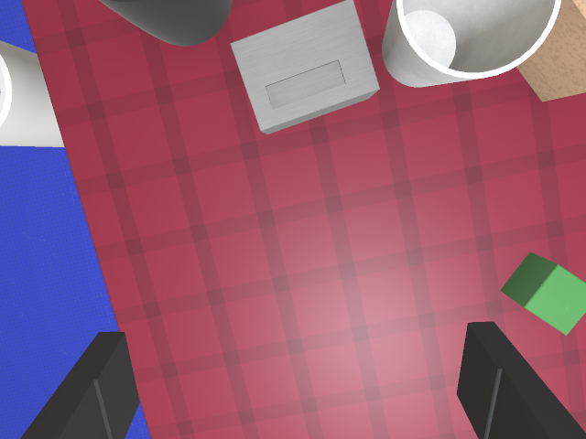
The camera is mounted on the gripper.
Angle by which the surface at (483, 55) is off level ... 83 degrees
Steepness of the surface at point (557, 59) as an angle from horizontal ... 90 degrees
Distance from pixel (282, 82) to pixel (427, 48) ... 12.3 cm
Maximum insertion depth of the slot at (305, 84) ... 0.3 cm
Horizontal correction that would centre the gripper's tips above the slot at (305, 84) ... 10.1 cm
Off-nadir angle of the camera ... 9 degrees
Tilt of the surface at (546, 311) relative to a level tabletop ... 0 degrees
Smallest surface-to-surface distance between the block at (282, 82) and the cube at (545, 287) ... 18.5 cm
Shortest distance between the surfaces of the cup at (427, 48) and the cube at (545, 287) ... 15.5 cm
